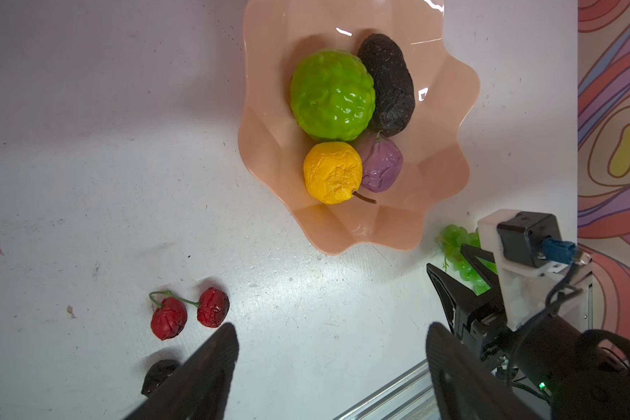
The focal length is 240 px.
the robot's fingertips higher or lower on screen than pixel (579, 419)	higher
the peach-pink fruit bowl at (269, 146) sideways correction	left: 2 in
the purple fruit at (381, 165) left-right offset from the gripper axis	right: 2 in
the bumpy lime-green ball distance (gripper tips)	6 in
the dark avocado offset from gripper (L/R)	right: 2 in
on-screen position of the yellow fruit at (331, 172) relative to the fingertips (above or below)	above
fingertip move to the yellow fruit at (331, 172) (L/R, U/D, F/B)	right: 0 in, then up: 1 in, then forward: 5 in
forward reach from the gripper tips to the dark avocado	7 in
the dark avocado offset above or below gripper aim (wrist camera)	up: 3 in
